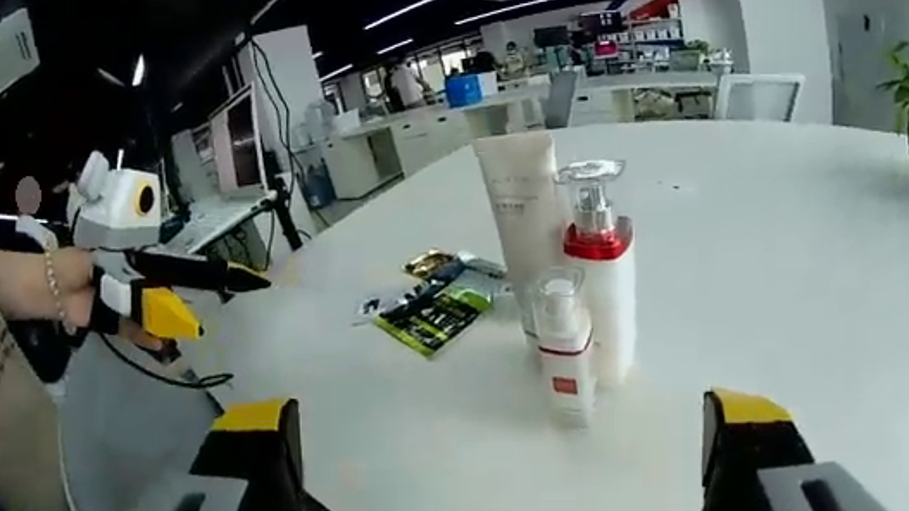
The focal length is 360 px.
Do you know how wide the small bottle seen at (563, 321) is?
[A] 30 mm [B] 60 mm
[A] 30 mm
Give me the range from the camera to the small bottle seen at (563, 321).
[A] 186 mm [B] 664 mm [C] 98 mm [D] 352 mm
[A] 186 mm
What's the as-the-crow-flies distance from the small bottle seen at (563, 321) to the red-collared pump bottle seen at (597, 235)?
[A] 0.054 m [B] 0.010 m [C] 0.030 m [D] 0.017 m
[A] 0.054 m
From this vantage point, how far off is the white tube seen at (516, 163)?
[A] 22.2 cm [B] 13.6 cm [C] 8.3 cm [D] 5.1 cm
[A] 22.2 cm
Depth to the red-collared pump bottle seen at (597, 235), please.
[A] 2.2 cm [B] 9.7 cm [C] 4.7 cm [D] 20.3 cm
[D] 20.3 cm
